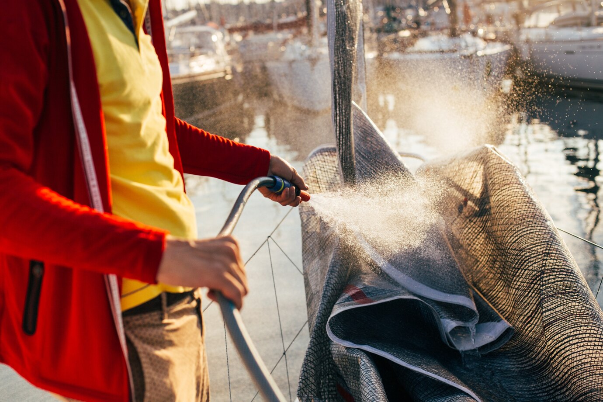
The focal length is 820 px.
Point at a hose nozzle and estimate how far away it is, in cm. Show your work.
Position in the image: (285, 185)
Edges: (270, 176), (309, 197)
Apparent size = sqrt((309 - 270)**2 + (197 - 176)**2) = 44 px
Physical size ~ 11.0 cm
Depth = focal length * physical size / apparent size = 820 * 11.0 / 44 = 205.0 cm
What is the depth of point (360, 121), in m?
3.016
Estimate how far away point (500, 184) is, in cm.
278.6
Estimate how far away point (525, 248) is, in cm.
258.1
